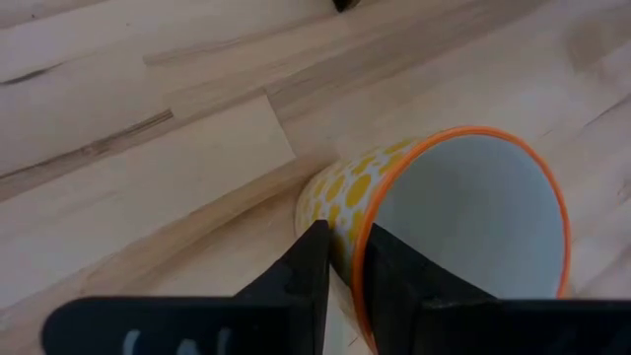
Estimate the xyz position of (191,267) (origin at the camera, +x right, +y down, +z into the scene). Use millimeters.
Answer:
(-70, 48, 177)

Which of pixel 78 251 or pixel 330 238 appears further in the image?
pixel 78 251

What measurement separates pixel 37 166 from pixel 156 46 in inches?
3.22

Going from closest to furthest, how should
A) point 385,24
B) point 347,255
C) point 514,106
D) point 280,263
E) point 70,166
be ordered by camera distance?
point 280,263 < point 347,255 < point 70,166 < point 385,24 < point 514,106

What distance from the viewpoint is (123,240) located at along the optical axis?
0.17 m

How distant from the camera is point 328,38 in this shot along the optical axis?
202 millimetres

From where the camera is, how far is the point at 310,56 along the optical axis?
0.649 ft

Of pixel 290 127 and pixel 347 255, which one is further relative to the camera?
pixel 290 127

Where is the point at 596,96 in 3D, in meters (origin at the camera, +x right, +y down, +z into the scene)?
(0.264, -0.080, 0.298)

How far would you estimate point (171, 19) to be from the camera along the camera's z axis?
0.556 ft

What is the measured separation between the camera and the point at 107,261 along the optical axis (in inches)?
6.39

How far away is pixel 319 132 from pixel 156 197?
0.332ft

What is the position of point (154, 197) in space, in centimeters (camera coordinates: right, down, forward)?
(-8.7, 0.9, 16.9)

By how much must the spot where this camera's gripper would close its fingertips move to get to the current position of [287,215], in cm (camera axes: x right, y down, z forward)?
(-2.9, 0.2, 8.6)

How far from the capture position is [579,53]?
288 mm

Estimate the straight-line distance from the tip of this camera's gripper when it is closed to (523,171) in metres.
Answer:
0.08

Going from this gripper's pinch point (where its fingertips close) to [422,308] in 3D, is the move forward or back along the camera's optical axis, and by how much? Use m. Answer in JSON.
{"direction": "back", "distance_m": 0.052}

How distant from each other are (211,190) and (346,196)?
99 millimetres

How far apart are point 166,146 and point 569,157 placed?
330mm

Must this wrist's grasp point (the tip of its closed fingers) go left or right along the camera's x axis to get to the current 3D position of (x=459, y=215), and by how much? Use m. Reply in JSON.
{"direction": "right", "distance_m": 0.059}

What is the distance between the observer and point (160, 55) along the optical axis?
0.552ft

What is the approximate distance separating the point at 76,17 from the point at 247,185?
0.387 feet

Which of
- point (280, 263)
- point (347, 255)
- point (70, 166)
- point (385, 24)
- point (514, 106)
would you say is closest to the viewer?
point (280, 263)

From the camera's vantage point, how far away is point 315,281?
0.07 metres

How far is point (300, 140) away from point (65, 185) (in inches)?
4.87

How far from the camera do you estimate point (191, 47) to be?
0.570 feet

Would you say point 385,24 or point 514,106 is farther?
point 514,106
